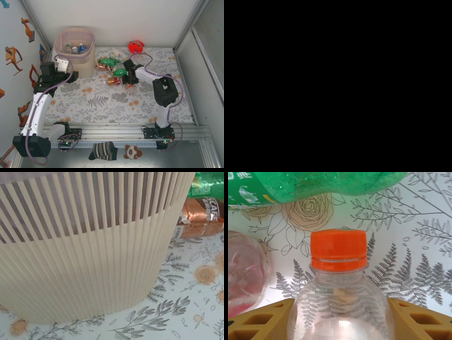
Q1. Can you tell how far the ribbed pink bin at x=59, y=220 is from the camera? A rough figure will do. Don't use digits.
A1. One hundred seventy-three millimetres.

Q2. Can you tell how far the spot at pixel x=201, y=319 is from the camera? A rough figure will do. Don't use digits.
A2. Three hundred fifty-four millimetres.

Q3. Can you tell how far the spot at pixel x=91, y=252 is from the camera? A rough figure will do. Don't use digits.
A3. Two hundred ten millimetres.

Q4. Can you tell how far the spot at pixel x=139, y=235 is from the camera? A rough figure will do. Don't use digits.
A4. Two hundred seven millimetres.

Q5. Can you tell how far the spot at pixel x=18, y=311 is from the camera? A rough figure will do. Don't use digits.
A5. Three hundred twelve millimetres.

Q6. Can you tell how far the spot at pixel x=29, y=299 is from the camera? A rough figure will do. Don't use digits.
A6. Two hundred seventy-five millimetres.

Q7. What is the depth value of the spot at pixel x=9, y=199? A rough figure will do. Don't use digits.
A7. One hundred forty-nine millimetres.

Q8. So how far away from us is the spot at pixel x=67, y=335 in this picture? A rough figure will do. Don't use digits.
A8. Three hundred fifty-three millimetres.

